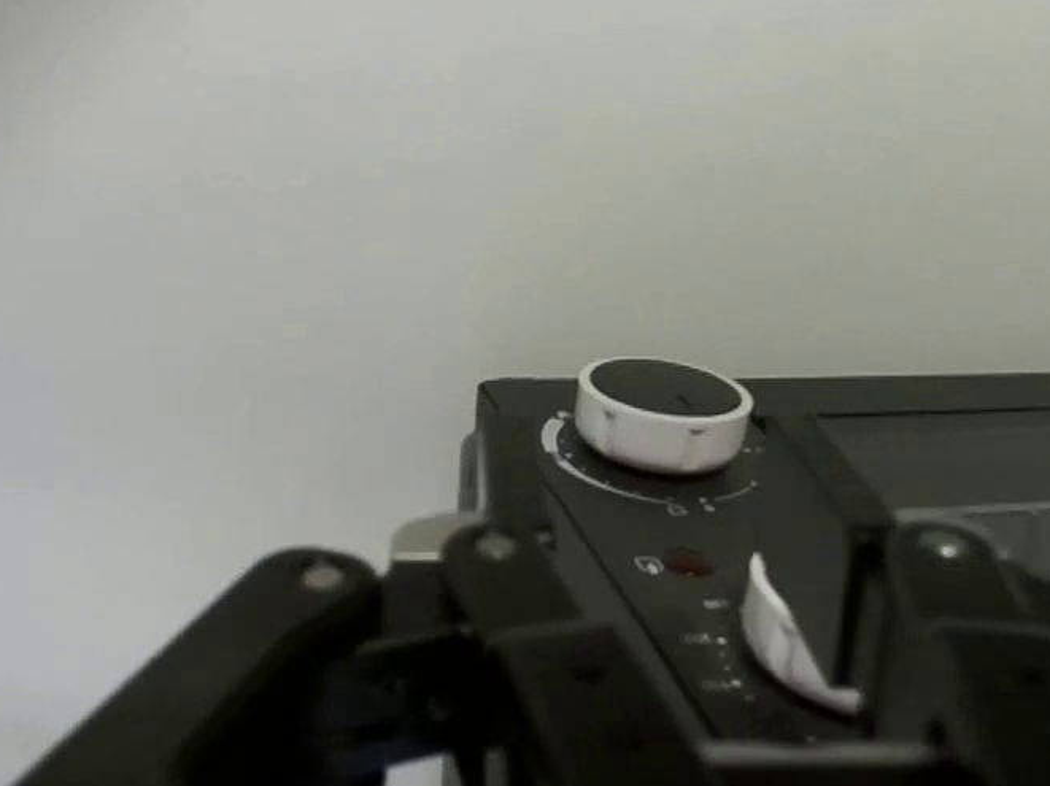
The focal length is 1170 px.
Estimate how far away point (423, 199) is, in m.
0.32
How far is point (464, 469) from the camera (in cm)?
32.0
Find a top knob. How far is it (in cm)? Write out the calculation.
Pixel: (664, 410)
Endpoints: (576, 402), (746, 430)
Span in pixels = √((746 - 576)² + (430 - 402)²) = 172 px
True span ≈ 3.9 cm
Depth = focal length · true span / span in pixels = 1170 · 3.9 / 172 = 26.5 cm
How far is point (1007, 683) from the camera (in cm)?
9.5
